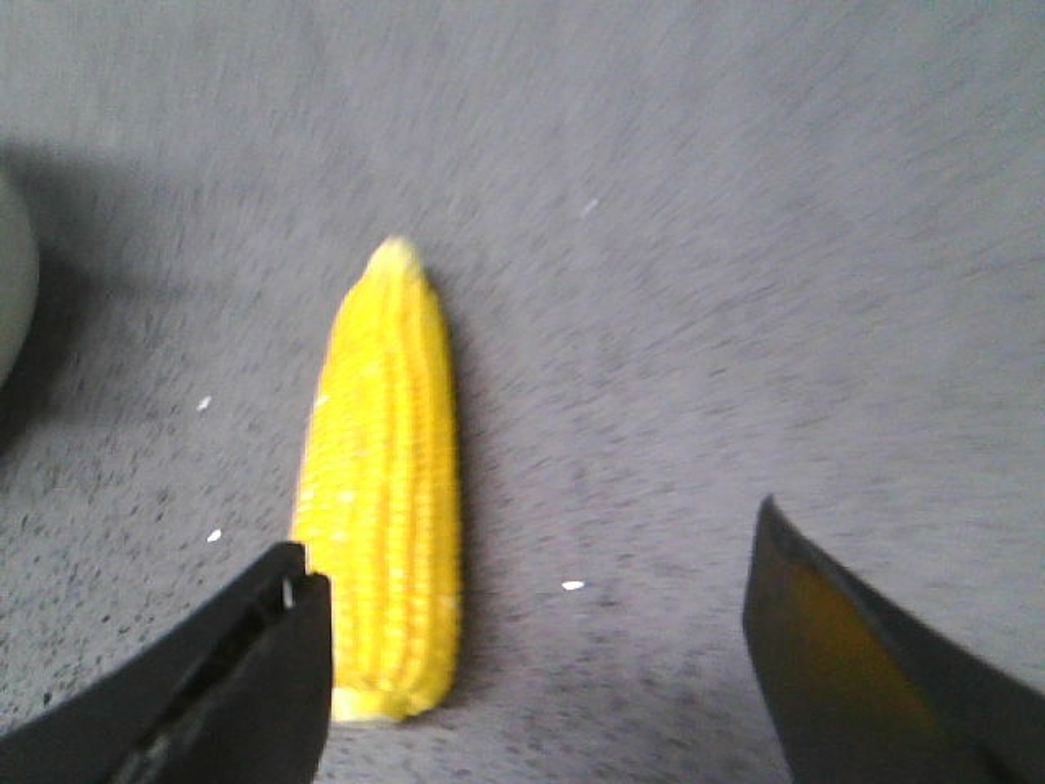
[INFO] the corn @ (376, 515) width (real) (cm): 5.0
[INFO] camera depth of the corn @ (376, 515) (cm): 23.8
